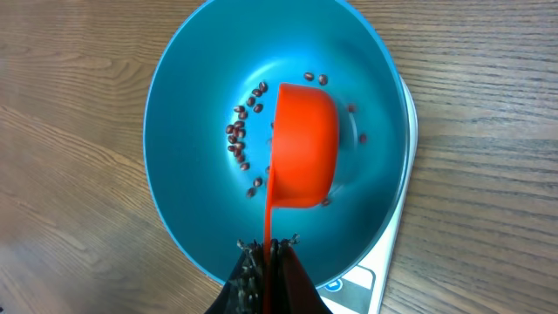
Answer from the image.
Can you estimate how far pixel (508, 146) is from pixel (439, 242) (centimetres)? 7.7 cm
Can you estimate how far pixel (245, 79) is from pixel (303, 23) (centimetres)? 6.8 cm
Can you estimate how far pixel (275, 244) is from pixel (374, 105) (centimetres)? 11.4 cm
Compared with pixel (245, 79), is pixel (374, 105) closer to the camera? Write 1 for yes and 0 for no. 1
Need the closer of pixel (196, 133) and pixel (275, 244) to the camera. pixel (275, 244)
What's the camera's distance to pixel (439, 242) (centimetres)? 19.7 cm
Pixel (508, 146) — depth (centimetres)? 17.7 cm
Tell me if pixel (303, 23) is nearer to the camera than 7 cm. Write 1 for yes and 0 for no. 0
